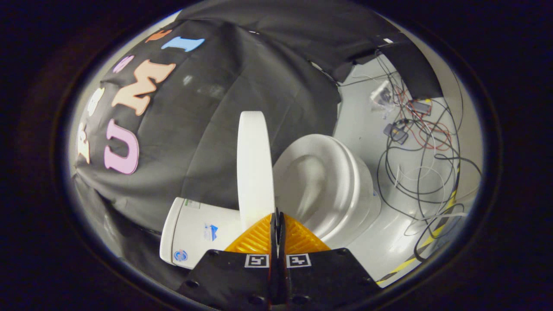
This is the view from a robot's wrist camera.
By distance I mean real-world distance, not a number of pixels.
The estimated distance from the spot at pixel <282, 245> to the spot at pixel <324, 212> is 183mm.
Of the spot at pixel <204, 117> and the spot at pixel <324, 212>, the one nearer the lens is the spot at pixel <324, 212>.
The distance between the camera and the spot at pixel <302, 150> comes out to 358mm.
